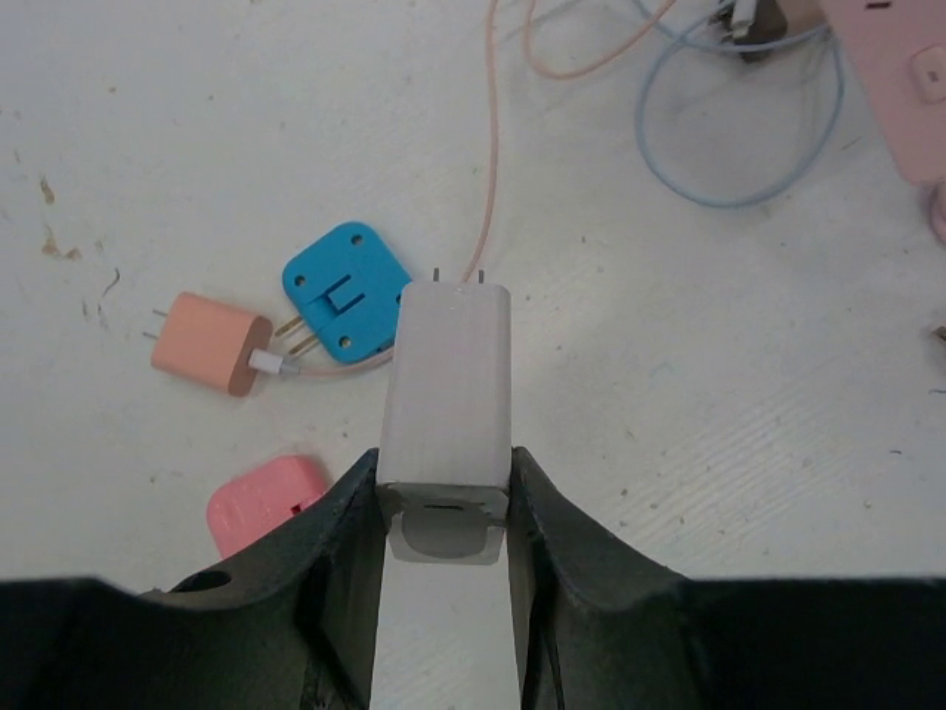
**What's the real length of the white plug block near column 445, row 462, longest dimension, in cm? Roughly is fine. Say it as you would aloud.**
Six centimetres

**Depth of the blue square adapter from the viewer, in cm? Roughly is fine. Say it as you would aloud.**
Twenty-nine centimetres

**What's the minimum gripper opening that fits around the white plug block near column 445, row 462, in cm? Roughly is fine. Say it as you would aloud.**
Three centimetres

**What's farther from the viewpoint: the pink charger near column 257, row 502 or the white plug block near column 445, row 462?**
The pink charger

